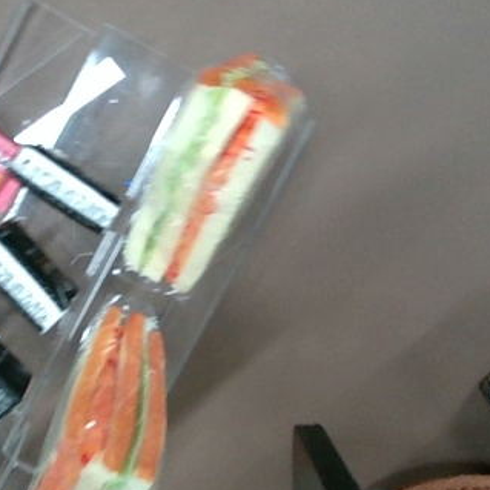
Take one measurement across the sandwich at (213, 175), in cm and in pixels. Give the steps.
Actual size ≈ 5.2 cm
Endpoints: (163, 146), (251, 198)
Apparent size = √((251 − 163)² + (198 − 146)²) = 102 px
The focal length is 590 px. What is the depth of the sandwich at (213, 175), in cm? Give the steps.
Depth = focal length × actual size / apparent size = 590 × 5.2 / 102 = 30.1 cm
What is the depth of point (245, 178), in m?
0.288
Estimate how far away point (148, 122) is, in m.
0.518
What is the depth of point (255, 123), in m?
0.269
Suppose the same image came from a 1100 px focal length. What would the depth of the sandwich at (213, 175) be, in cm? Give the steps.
Depth = focal length × actual size / apparent size = 1100 × 5.2 / 102 = 56.1 cm
